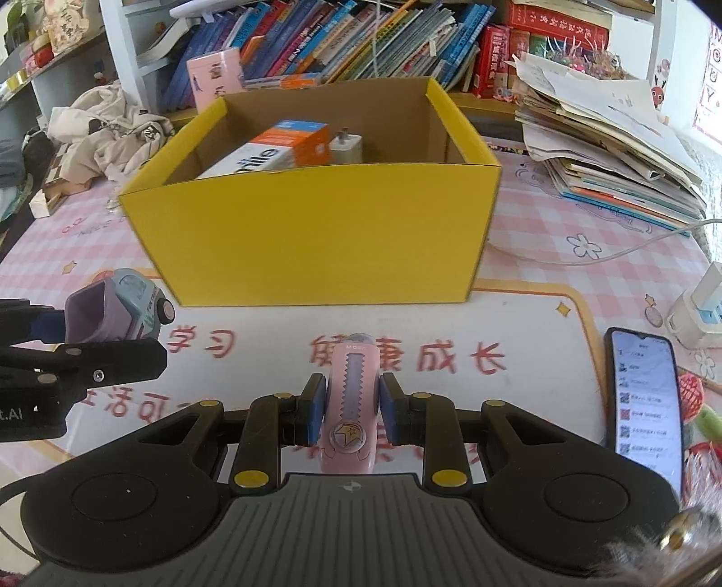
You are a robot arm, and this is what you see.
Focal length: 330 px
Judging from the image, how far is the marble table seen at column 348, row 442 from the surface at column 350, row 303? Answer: I don't see any marble table in this image.
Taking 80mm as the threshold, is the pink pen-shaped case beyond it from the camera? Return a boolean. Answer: true
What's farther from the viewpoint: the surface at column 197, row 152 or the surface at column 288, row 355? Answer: The surface at column 197, row 152 lies farther out.
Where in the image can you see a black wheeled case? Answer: The camera can't see the black wheeled case from here.
